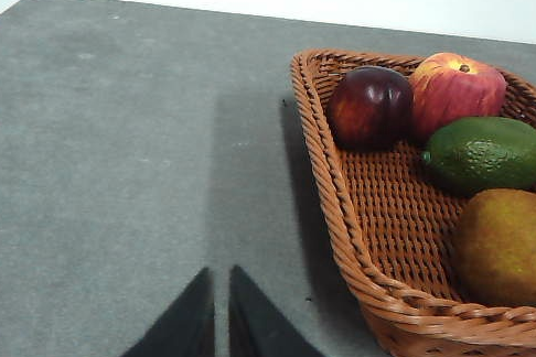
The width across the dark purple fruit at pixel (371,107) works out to 6.0 cm.
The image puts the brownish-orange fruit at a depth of 24.2 cm.
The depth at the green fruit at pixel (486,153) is 32.4 cm.
